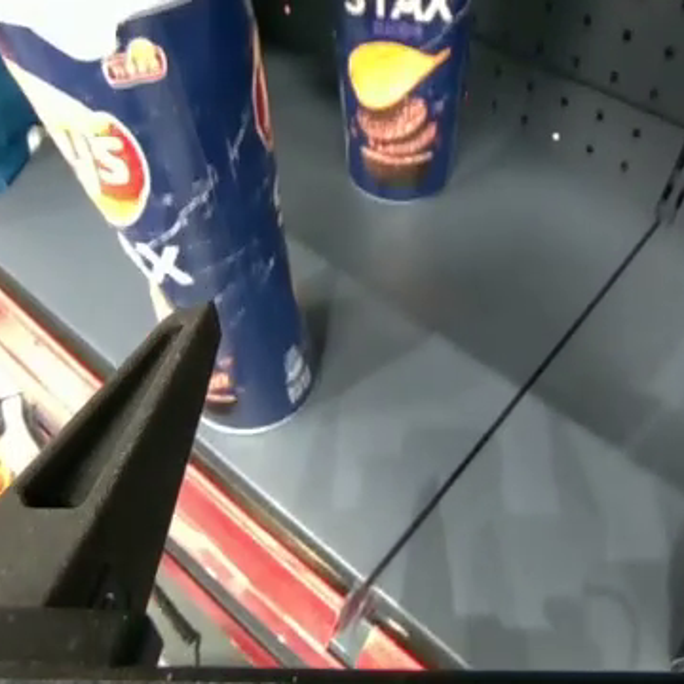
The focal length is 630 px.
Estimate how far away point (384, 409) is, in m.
0.314
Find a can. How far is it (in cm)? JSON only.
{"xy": [401, 37], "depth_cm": 30.4}
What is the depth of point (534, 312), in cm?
35.6
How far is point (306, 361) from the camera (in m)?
0.298
